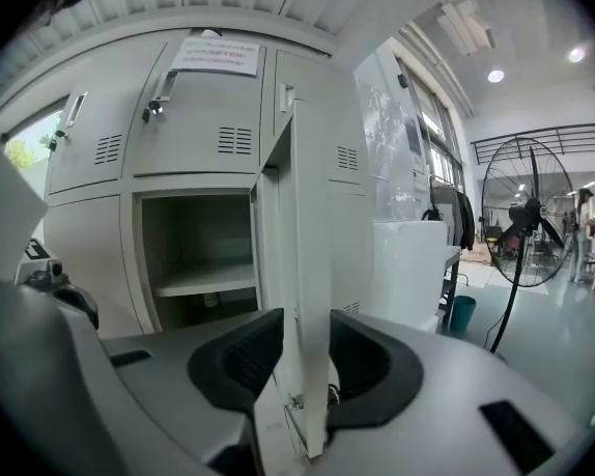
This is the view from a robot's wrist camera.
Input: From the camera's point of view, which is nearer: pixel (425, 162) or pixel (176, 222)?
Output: Pixel (176, 222) is in front.
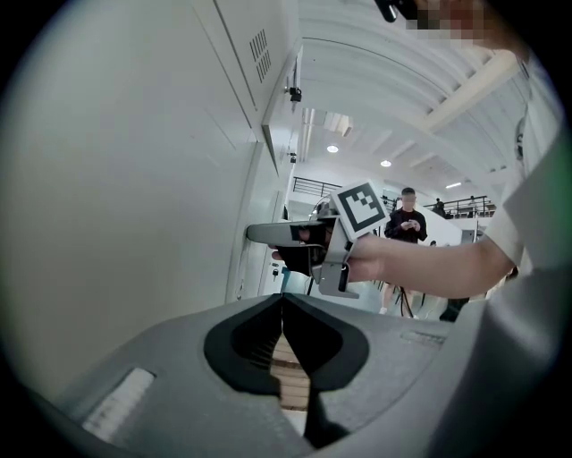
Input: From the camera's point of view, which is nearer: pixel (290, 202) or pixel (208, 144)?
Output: Pixel (208, 144) is in front.
